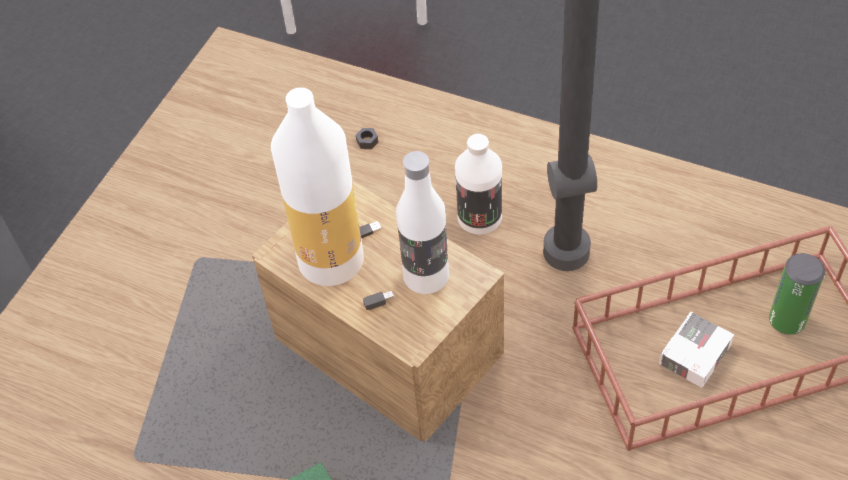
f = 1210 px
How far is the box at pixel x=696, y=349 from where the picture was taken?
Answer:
roughly 1.7 meters
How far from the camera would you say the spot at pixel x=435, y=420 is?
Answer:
roughly 1.6 meters
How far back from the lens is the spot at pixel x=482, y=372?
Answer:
roughly 1.7 meters
